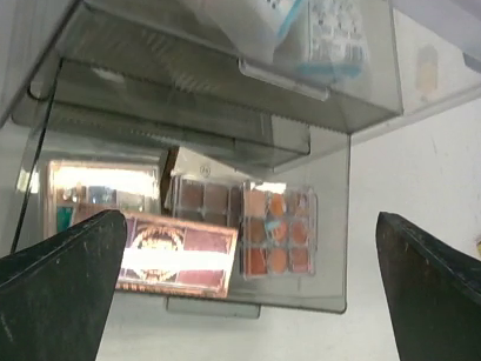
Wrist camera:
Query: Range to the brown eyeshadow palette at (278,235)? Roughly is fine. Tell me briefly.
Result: I'd say 34 centimeters.
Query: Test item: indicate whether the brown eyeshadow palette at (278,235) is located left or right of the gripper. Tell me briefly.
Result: Right!
